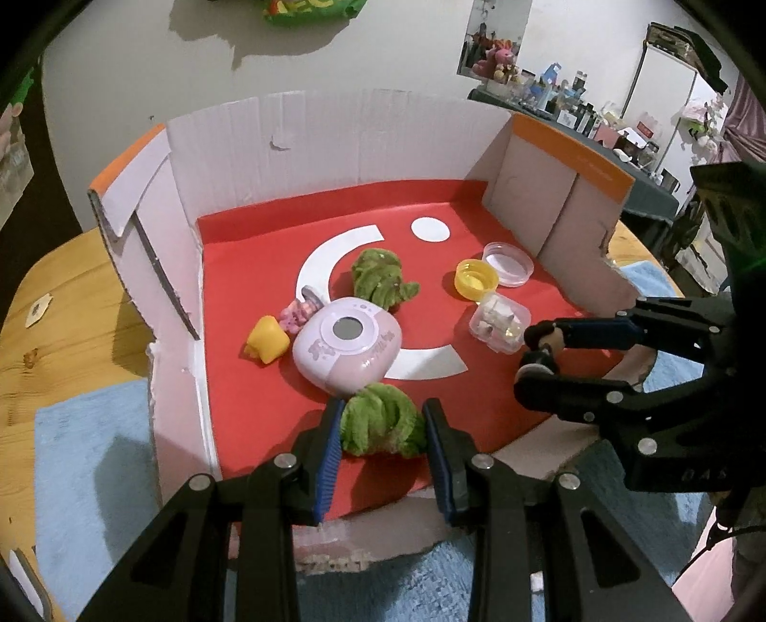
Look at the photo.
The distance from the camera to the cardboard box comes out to 7 inches.
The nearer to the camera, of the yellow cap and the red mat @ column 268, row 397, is the red mat.
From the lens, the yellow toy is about 5 inches away.
